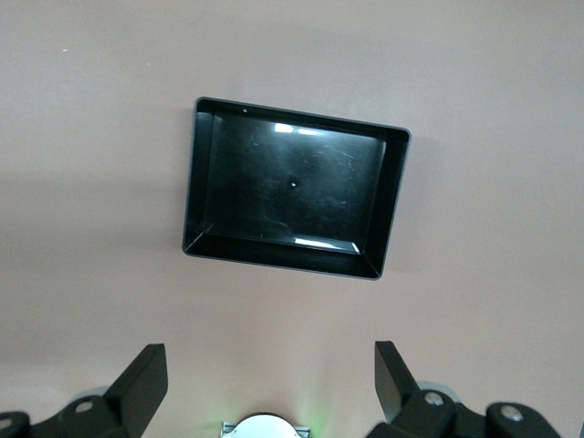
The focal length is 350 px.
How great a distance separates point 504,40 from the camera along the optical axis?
57.9 centimetres

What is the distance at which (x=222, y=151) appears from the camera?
61.4cm

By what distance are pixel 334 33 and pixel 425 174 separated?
286mm

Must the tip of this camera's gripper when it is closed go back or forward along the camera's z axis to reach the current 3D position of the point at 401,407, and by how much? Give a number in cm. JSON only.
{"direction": "back", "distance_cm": 5.2}

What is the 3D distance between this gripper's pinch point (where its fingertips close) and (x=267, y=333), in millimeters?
554

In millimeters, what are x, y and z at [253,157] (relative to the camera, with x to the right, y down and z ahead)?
(-72, -110, 617)

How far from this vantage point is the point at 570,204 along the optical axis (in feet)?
2.102

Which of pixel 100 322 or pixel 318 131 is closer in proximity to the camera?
pixel 318 131

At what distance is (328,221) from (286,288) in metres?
0.152

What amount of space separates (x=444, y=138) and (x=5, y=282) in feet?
2.797

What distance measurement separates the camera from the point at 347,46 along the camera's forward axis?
0.580m

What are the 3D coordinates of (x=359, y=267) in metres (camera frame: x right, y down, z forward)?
(0.112, 0.082, 0.611)

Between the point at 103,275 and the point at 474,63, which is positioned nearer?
the point at 474,63

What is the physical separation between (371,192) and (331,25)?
286mm

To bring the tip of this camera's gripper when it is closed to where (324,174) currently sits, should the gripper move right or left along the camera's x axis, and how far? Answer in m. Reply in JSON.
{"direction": "right", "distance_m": 0.064}

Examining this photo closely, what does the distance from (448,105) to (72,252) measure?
0.726 m

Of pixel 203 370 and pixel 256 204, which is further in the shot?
pixel 203 370

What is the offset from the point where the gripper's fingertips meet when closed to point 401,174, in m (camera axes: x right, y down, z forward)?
(0.181, -0.132, 0.394)

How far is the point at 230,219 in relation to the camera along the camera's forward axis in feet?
2.105

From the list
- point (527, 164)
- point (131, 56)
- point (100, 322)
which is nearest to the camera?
point (131, 56)

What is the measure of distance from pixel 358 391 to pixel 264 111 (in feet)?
1.896

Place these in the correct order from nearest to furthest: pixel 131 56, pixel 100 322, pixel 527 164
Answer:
pixel 131 56
pixel 527 164
pixel 100 322

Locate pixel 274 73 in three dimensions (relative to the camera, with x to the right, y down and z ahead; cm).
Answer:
(-3.4, -24.6, 58.8)

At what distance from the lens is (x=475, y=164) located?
2.048 feet

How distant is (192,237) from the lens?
23.68 inches

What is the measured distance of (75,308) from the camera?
26.68 inches

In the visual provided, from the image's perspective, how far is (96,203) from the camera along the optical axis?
633 millimetres
